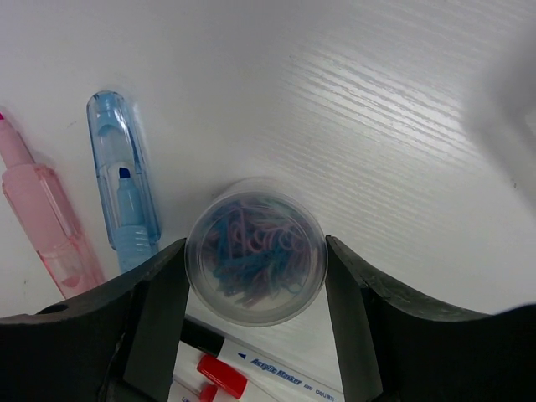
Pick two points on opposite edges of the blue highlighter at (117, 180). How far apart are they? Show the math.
True span ≈ 2.6 cm
Edge pixels: (98, 185), (145, 174)
Span in the image = √((145 - 98)² + (185 - 174)²) = 48 px
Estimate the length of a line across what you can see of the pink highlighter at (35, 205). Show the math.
True span ≈ 2.7 cm
Edge pixels: (17, 215), (63, 192)
Span in the image = √((63 - 17)² + (215 - 192)²) = 51 px
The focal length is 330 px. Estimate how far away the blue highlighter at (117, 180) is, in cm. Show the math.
Depth = focal length · true span / span in the image = 330 · 2.6 / 48 = 17.9 cm
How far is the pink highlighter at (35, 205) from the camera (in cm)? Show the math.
Depth = focal length · true span / span in the image = 330 · 2.7 / 51 = 17.5 cm
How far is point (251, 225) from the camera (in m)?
0.14
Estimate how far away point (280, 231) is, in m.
0.15
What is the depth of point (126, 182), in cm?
17.6
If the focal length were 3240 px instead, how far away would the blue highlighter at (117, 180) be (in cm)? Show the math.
Depth = focal length · true span / span in the image = 3240 · 2.6 / 48 = 175.5 cm
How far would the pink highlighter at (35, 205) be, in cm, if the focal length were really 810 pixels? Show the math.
Depth = focal length · true span / span in the image = 810 · 2.7 / 51 = 42.9 cm
